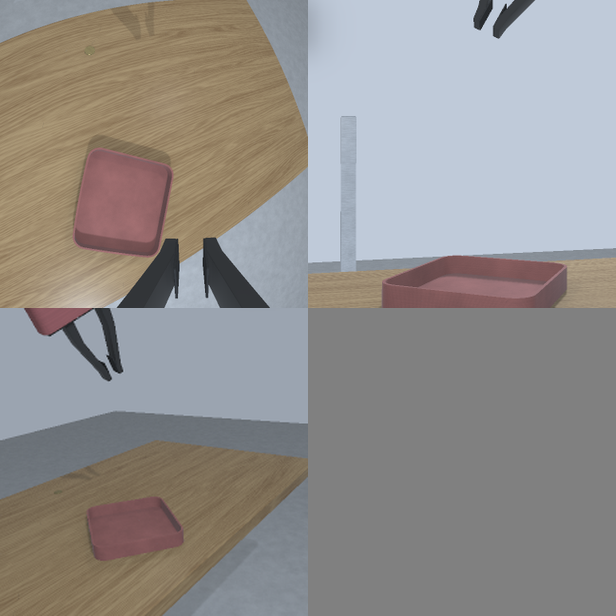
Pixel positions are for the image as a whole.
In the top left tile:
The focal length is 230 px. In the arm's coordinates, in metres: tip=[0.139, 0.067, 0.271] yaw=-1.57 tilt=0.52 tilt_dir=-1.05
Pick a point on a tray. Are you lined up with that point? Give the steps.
Tray: at (122, 204)
Spot straight below the gripper: (118, 204)
Offset right in the image ≈ 0.007 m
Offset up in the image ≈ -0.001 m
Image right, in the arm's axes = (cos(yaw), sin(yaw)) = (cos(-1.57), sin(-1.57)) = (0.001, -1.000)
Image up, in the arm's axes = (-sin(yaw), cos(yaw)) = (1.000, 0.001)
Move = offset right × image right + offset up × image up = 0.007 × (0.001, -1.000) + (-0.001) × (1.000, 0.001) = (-0.001, -0.007) m
Target = tip + move = (0.139, 0.067) + (-0.001, -0.007) = (0.138, 0.060) m
Length of the move = √((-0.001)² + (-0.007)²) = 0.007 m
Lined up (within 0.02 m)? 0.007 < 0.02, so yes
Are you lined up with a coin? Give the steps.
Coin: at (89, 50)
Spot straight below the gripper: (118, 204)
Offset right in the image ≈ -0.065 m
Offset up in the image ≈ 0.305 m
Image right, in the arm's axes = (cos(yaw), sin(yaw)) = (cos(-1.57), sin(-1.57)) = (0.001, -1.000)
Image up, in the arm's axes = (-sin(yaw), cos(yaw)) = (1.000, 0.001)
Move = offset right × image right + offset up × image up = -0.065 × (0.001, -1.000) + 0.305 × (1.000, 0.001) = (0.305, 0.065) m
Target = tip + move = (0.139, 0.067) + (0.305, 0.065) = (0.444, 0.132) m
Length of the move = √(0.305² + 0.065²) = 0.312 m
Lined up (within 0.02 m)? 0.312 ≥ 0.02, so no
